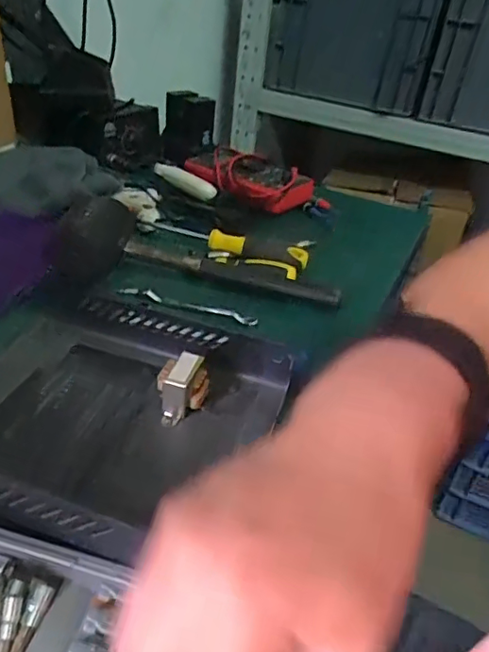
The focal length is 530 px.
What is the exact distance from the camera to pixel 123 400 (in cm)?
39.1

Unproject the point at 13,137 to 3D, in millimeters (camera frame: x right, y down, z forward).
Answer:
(-318, -260, 722)

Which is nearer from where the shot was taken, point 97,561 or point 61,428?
point 97,561

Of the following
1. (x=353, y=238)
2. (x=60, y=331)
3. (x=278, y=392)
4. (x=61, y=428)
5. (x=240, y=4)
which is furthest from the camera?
(x=240, y=4)

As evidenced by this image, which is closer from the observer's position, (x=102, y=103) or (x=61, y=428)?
(x=61, y=428)

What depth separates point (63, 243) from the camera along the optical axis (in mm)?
541

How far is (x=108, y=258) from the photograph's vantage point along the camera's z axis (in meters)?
0.550

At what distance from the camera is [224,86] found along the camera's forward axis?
1.600 metres

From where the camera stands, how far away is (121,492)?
0.363 meters

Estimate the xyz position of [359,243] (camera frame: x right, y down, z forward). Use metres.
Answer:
(0.150, -0.108, 0.705)

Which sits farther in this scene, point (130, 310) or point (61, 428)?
point (130, 310)

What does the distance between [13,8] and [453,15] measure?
36.46 inches

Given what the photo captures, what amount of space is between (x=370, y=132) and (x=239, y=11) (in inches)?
19.85

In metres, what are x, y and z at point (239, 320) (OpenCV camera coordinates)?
(-0.005, -0.005, 0.511)

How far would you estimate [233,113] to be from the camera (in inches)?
65.95

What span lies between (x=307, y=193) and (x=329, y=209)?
0.062 meters

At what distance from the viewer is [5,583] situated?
0.269m

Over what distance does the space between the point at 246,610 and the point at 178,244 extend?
0.523m

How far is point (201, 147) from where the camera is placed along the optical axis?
85.5 centimetres

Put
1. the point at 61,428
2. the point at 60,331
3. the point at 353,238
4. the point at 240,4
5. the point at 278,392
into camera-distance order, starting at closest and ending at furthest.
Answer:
the point at 61,428 → the point at 278,392 → the point at 60,331 → the point at 353,238 → the point at 240,4

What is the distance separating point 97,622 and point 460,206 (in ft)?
4.679

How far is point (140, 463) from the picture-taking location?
368 mm
